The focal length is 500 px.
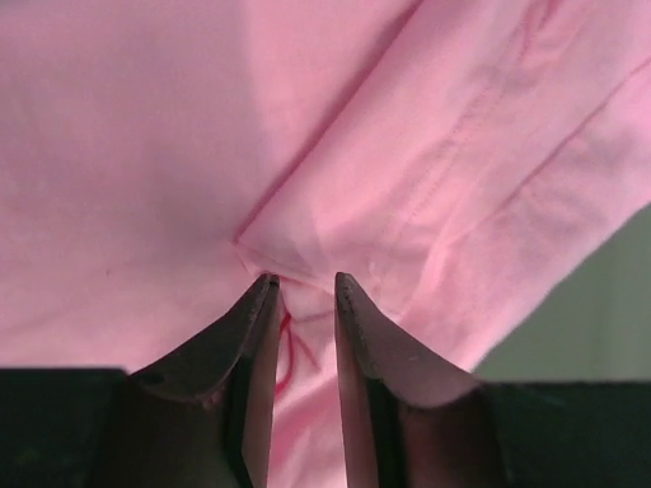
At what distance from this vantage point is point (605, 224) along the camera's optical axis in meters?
0.233

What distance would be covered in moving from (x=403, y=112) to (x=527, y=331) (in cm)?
16.3

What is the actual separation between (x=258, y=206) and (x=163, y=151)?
3.4cm

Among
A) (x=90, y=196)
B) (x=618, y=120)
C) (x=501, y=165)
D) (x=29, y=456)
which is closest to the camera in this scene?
(x=29, y=456)

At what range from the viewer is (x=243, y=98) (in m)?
0.137

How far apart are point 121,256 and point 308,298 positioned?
0.200 feet

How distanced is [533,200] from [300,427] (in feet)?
0.423

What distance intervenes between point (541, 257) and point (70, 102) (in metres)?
0.184

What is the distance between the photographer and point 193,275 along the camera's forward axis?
0.496ft

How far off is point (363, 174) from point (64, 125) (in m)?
0.090

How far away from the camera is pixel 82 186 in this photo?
0.124 m

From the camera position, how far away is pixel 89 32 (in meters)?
0.110

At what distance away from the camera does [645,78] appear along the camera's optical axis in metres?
0.218

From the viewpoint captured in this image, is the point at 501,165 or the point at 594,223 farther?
the point at 594,223

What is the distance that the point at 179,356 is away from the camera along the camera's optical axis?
3.32 inches

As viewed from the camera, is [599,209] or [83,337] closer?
[83,337]

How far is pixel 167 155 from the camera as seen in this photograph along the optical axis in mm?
133

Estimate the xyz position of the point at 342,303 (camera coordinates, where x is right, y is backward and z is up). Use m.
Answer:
(0.004, -0.117, -0.014)

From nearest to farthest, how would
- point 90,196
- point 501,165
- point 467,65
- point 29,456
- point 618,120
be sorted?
point 29,456
point 90,196
point 467,65
point 501,165
point 618,120

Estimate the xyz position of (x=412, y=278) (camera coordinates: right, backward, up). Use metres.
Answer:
(0.031, -0.182, -0.012)

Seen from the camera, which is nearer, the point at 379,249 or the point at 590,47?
the point at 379,249

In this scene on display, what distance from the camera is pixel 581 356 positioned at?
319mm

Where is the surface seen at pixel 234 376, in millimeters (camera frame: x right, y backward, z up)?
(-14, -75, -20)
